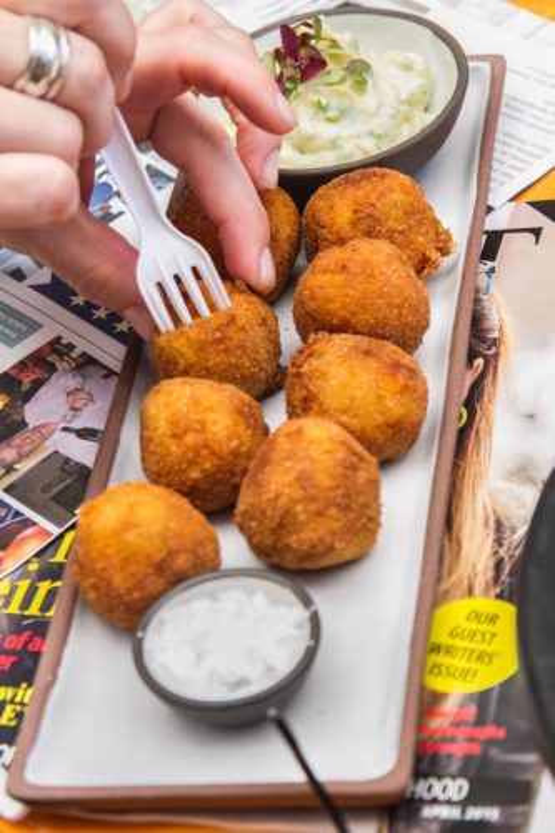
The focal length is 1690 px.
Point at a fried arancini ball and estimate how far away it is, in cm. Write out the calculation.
Position in the image: (377, 217)
Edges: (309, 200), (450, 235)
Span in the image = sqrt((450 - 309)^2 + (235 - 200)^2) = 145 px
True span ≈ 4.7 cm
Depth = focal length * true span / span in the image = 1690 * 4.7 / 145 = 54.8 cm
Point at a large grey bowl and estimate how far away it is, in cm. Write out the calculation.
Position in the image: (382, 40)
Edges: (300, 207), (430, 20)
Span in the image = sqrt((430 - 300)^2 + (207 - 20)^2) = 228 px
True span ≈ 8.3 cm
Depth = focal length * true span / span in the image = 1690 * 8.3 / 228 = 61.5 cm
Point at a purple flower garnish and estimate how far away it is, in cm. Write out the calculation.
Position in the image: (299, 55)
Edges: (287, 95), (309, 22)
Span in the image = sqrt((309 - 287)^2 + (95 - 22)^2) = 76 px
True span ≈ 2.8 cm
Depth = focal length * true span / span in the image = 1690 * 2.8 / 76 = 62.3 cm
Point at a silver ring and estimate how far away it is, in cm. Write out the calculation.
Position in the image: (45, 60)
Edges: (39, 97), (50, 20)
Span in the image = sqrt((50 - 39)^2 + (97 - 20)^2) = 78 px
True span ≈ 2.2 cm
Depth = focal length * true span / span in the image = 1690 * 2.2 / 78 = 47.7 cm
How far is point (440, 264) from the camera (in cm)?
55.7
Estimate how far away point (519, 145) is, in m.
0.626
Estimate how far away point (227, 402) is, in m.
0.493
